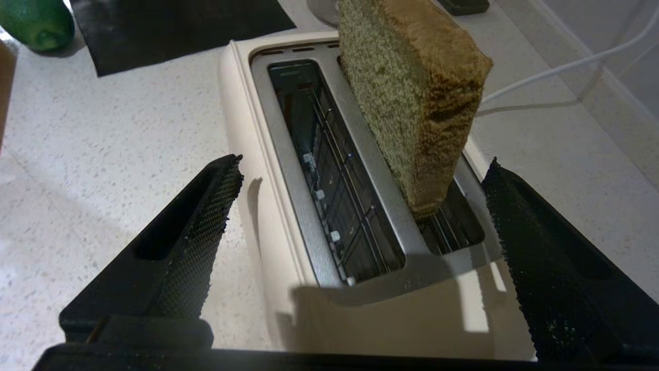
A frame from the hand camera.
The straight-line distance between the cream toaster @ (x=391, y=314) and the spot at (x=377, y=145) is 9cm.
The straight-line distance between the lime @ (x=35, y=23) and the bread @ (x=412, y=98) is 41cm.
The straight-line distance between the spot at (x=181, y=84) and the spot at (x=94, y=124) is 10cm.
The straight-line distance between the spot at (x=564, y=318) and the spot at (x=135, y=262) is 10cm.
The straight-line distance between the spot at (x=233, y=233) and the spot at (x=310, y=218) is 18cm.
